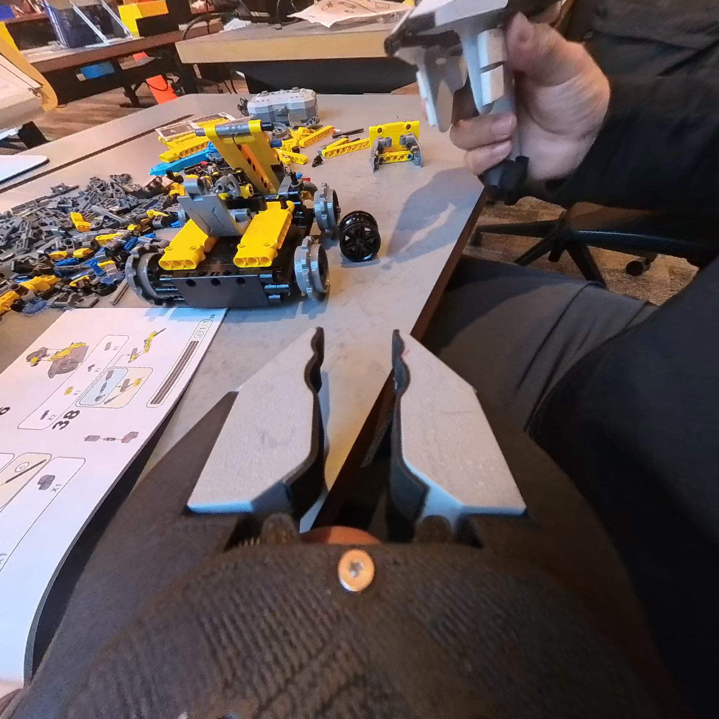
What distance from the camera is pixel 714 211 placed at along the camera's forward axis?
25.5cm

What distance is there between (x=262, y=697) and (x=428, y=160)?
0.421m

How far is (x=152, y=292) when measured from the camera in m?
0.201

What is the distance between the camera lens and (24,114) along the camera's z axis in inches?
16.27

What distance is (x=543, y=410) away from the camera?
22.4cm

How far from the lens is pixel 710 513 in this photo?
101 mm

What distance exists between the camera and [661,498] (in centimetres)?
11.8

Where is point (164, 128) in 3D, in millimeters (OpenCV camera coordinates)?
(-342, -406, 531)

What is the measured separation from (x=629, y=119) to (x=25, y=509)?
1.406 feet

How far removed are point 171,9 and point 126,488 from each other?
4.820 m

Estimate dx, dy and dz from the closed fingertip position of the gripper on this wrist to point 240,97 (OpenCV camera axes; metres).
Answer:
(-0.257, -0.549, 0.498)

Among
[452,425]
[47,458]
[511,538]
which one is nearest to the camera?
[511,538]

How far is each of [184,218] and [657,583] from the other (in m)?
0.341

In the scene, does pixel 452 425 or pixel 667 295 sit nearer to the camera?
pixel 452 425

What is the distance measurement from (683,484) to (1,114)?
0.727m

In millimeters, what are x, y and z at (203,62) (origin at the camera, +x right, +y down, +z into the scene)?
(-340, -648, 659)

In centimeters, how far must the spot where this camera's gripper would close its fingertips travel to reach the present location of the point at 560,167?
24.5

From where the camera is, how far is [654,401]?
0.134 metres

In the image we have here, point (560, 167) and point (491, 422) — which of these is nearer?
point (491, 422)

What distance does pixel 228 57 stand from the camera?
2.046 ft

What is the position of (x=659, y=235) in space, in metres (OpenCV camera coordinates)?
(0.282, -0.117, 0.284)

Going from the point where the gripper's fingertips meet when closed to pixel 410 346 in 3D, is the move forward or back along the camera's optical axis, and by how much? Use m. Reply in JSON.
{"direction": "back", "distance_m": 0.036}

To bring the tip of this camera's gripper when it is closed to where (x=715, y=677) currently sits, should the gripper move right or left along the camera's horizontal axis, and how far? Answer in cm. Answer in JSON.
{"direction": "right", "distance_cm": 10.8}

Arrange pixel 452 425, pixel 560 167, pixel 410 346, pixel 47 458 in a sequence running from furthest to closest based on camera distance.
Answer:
pixel 560 167
pixel 47 458
pixel 410 346
pixel 452 425

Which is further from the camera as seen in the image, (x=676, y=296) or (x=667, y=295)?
(x=667, y=295)

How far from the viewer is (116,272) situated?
243mm

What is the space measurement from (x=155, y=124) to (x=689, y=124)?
0.758 m
